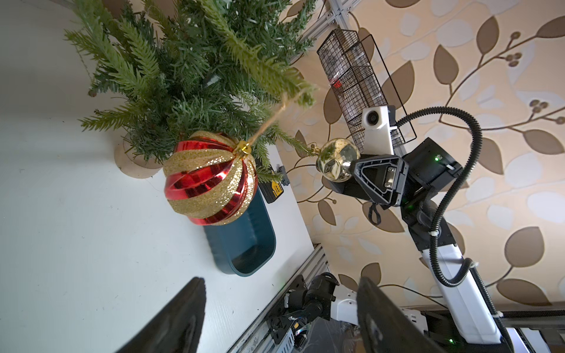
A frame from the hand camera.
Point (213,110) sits 0.220 metres from the camera.
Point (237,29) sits 0.204 metres from the camera.
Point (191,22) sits 0.158 metres from the camera.
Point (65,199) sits 0.290 metres from the camera.
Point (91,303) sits 0.276 metres from the camera.
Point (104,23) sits 0.186 metres from the camera.
